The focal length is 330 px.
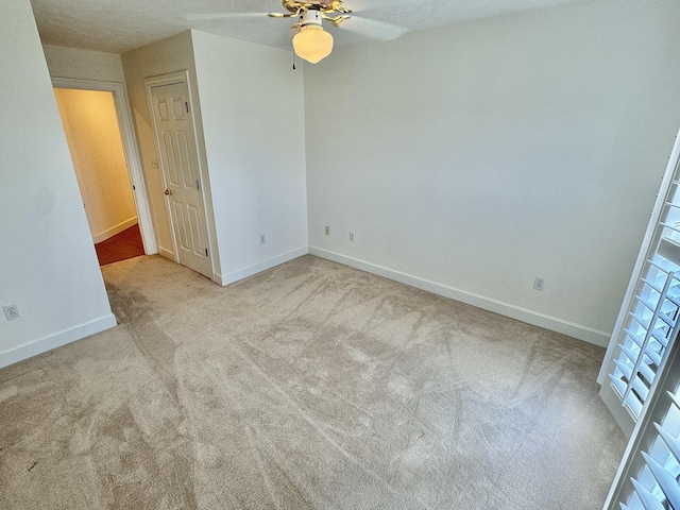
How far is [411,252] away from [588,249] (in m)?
1.54

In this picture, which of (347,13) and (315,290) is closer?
(347,13)

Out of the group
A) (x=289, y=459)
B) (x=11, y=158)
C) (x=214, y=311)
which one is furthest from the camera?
(x=214, y=311)

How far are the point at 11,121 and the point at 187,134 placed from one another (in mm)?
1363

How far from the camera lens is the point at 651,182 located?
7.23 ft

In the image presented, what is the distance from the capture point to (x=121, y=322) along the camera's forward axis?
2.95 m

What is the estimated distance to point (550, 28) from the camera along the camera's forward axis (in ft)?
7.69

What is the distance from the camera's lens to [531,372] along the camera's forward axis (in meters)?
2.34

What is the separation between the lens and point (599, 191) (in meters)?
2.39

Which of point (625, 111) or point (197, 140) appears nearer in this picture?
point (625, 111)

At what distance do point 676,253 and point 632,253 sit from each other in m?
0.96

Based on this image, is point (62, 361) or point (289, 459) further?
point (62, 361)

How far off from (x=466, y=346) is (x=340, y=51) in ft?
10.5

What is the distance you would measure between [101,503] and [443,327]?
97.7 inches

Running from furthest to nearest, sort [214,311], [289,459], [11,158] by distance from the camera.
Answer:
[214,311] → [11,158] → [289,459]

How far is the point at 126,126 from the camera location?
3.88 meters

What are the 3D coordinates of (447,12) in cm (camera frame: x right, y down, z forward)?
(81, -181, 245)

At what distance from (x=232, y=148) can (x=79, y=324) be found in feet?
6.88

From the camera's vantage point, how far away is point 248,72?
11.0 ft

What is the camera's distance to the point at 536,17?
2385mm

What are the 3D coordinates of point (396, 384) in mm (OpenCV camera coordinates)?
(388, 881, 2234)

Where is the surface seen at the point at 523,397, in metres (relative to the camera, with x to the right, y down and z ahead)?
(1.19, 0.92, 2.12)

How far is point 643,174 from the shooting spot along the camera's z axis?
2.22 m
